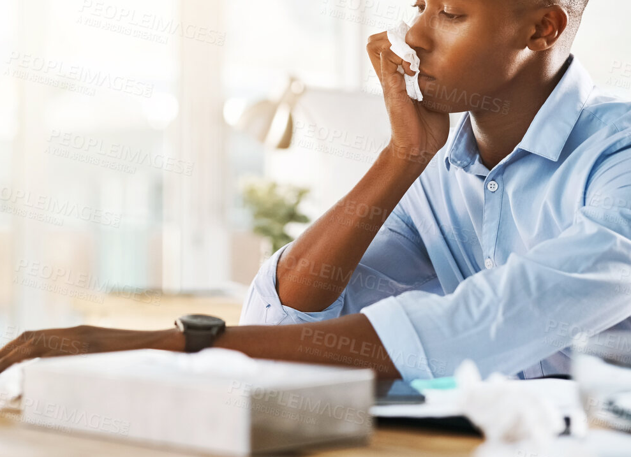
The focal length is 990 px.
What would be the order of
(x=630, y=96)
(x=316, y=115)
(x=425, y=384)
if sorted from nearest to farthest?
(x=425, y=384) < (x=316, y=115) < (x=630, y=96)

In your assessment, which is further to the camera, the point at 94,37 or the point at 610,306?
the point at 94,37

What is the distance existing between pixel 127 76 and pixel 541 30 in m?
2.60

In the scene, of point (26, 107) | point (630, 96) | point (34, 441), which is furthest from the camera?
point (630, 96)

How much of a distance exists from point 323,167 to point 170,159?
188cm

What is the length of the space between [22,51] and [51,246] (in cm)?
72

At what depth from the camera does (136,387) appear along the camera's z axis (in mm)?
682

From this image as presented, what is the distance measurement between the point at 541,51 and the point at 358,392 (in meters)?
0.84

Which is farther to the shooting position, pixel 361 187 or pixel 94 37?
pixel 94 37

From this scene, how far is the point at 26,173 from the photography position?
359 centimetres

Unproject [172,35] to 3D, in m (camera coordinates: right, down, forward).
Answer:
(-0.56, -0.75, 3.84)

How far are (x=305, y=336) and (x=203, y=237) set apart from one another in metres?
3.00

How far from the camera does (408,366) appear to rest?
0.93 meters

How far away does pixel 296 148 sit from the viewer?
3.94 m

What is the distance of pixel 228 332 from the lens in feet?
3.19

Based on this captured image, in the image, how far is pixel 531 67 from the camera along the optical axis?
1.39m

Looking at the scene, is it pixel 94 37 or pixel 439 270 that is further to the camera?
pixel 94 37

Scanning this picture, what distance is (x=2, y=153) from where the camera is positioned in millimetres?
3590

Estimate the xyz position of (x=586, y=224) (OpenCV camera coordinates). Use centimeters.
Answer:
(27, 0, 97)

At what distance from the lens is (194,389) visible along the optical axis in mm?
647

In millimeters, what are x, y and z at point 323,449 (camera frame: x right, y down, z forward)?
(5, 146, 670)

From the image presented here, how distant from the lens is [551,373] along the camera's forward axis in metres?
1.18

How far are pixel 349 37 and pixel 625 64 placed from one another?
167cm
